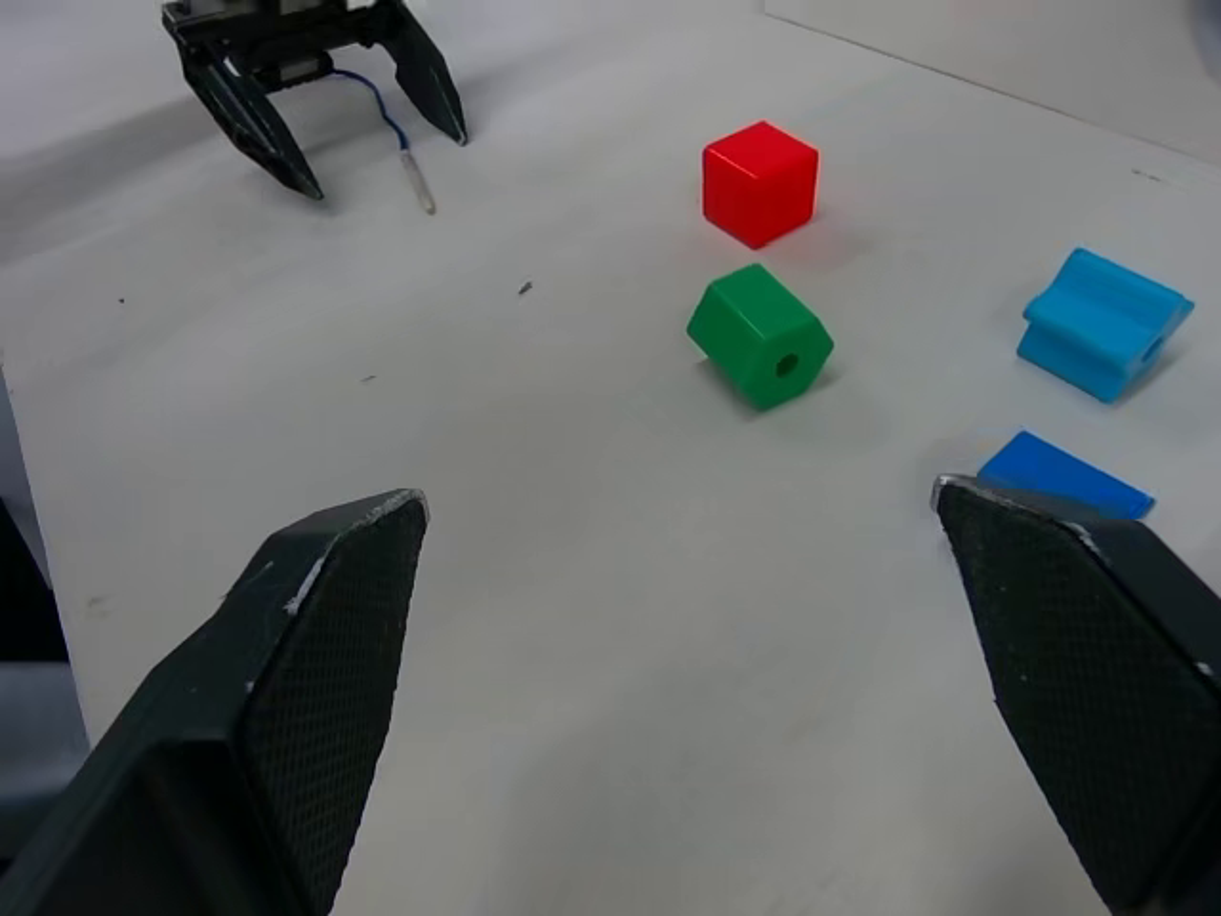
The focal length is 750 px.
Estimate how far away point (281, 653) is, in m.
0.061
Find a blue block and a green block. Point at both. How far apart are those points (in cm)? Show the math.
Blue block: pixel (1099, 329), depth ≈ 19.7 cm
Green block: pixel (760, 334), depth ≈ 19.5 cm
Gap in the image plane ≈ 9.2 cm
Depth gap = 19.7 - 19.5 = 0.2 cm
Straight-line distance = √(gap in the image plane² + depth gap²) = √(9.2² + 0.2²) = 9.2 cm
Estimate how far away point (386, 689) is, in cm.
8.7
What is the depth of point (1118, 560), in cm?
6.9
